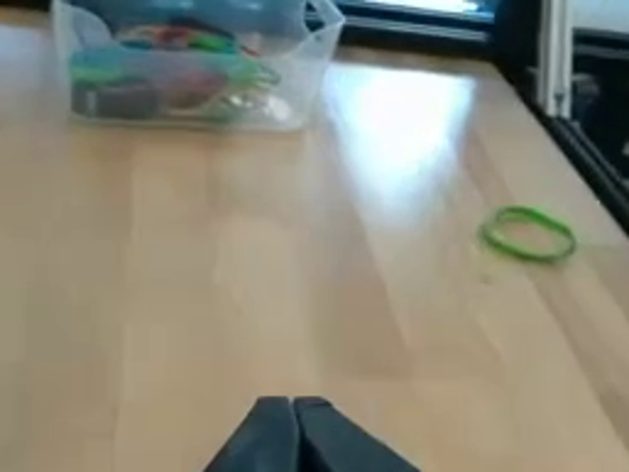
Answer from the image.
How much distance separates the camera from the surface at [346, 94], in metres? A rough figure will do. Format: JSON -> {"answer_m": 0.67}
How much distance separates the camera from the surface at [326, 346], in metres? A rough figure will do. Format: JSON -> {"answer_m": 0.41}
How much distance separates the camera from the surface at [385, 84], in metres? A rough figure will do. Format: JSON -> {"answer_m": 0.71}
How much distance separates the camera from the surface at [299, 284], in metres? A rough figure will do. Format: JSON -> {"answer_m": 0.44}
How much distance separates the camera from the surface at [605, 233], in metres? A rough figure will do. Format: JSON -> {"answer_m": 0.57}
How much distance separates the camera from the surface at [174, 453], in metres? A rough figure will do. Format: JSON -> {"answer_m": 0.33}
